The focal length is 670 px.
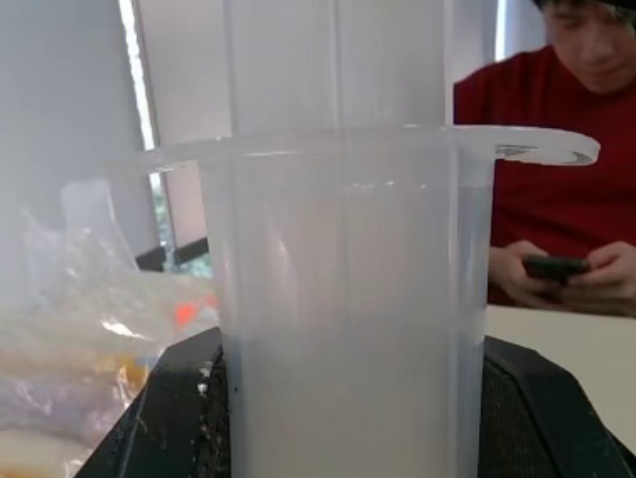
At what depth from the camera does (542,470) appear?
6.6 centimetres

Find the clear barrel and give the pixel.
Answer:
(350,399)

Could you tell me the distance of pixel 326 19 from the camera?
8.3cm

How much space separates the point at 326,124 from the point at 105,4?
93.4 centimetres

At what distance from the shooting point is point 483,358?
0.084 m

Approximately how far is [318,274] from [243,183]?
0.048 feet

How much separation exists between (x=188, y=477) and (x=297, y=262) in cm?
2.9

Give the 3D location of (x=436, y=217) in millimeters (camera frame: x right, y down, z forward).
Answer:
(14, -2, 79)

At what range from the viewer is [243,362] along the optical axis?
0.084 m

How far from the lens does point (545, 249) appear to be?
969mm

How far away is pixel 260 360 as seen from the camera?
3.25 inches

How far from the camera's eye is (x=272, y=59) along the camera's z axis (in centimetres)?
8.6

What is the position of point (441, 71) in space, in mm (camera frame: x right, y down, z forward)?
(15, -20, 84)

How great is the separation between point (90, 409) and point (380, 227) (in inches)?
12.40

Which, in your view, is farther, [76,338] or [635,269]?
[635,269]

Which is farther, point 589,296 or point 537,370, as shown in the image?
point 589,296

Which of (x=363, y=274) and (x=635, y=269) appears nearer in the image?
(x=363, y=274)

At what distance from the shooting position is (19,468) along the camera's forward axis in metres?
0.319
